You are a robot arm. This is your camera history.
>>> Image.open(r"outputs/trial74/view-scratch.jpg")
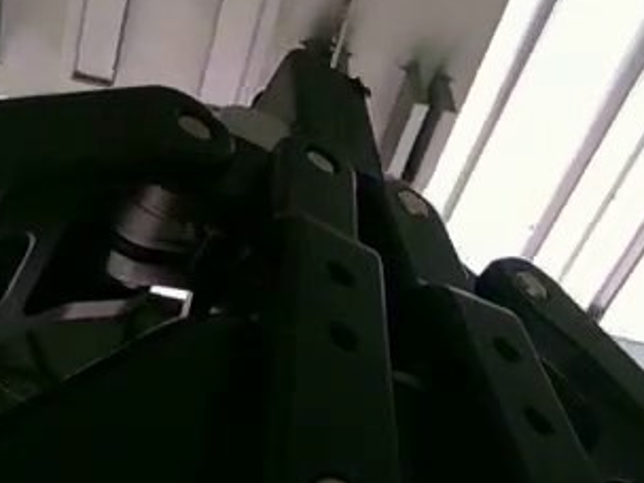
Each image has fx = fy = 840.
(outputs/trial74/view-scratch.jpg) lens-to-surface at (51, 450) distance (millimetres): 69
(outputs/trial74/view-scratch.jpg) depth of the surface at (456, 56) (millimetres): 282
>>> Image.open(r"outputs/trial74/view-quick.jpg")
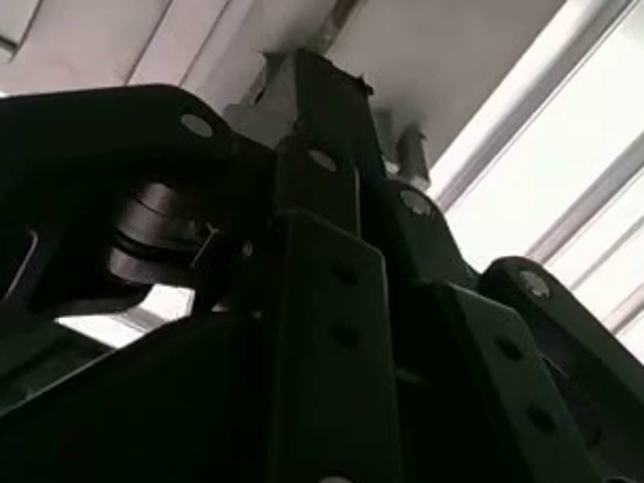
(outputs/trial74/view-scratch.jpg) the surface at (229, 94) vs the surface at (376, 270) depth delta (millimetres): 176
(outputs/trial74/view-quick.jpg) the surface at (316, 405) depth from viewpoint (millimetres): 76
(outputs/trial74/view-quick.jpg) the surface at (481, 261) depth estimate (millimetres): 282
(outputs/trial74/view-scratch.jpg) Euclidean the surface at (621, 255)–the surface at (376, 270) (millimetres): 269
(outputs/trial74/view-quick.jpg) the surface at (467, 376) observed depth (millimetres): 94
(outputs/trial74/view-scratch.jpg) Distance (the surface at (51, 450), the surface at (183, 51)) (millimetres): 225
